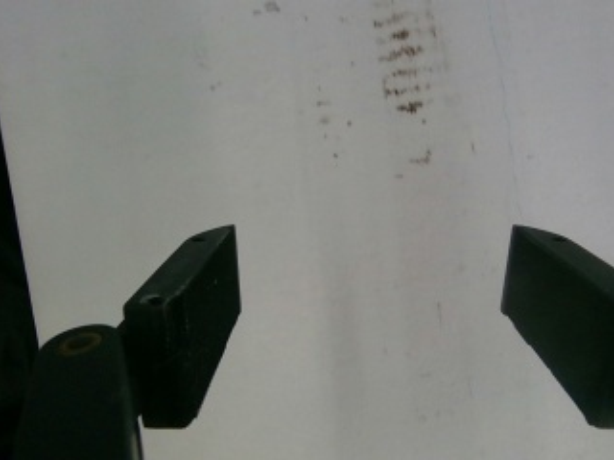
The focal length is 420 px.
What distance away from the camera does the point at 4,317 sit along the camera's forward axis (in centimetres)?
36.5

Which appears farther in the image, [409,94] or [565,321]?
[409,94]

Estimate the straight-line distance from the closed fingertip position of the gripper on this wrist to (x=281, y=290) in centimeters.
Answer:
15.0

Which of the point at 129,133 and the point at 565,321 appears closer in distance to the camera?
the point at 565,321

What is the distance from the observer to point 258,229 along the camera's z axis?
0.254 metres

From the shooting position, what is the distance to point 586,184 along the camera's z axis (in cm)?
26.1

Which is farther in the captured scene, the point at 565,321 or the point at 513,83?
the point at 513,83

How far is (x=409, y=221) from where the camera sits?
0.843 ft

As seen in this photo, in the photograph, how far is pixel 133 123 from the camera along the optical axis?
250mm

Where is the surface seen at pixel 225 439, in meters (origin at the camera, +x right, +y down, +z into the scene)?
(-0.049, 0.127, 0.255)

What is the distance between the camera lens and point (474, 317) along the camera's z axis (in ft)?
0.852

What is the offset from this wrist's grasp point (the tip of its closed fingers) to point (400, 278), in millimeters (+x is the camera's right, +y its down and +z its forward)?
(42, 24, 146)

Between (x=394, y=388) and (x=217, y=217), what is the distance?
15.2cm

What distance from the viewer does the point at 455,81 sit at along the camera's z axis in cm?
25.6

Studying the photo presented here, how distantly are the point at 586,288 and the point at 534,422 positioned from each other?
0.796 feet

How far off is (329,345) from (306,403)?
38 millimetres

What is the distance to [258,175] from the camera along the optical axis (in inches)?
9.96

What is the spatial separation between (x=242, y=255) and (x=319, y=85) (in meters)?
0.113

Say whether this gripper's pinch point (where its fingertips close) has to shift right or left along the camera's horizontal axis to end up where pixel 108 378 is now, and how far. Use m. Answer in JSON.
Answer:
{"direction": "left", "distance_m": 0.044}

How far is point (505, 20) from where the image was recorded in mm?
257

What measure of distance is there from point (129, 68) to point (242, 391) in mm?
204

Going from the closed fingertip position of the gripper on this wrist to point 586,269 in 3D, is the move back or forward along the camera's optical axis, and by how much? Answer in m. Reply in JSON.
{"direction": "back", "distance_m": 0.036}

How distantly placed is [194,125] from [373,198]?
4.54 inches

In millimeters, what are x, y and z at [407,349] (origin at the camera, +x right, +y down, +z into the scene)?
(63, 75, 258)

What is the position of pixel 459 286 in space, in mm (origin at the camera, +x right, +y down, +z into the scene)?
(97, 36, 259)
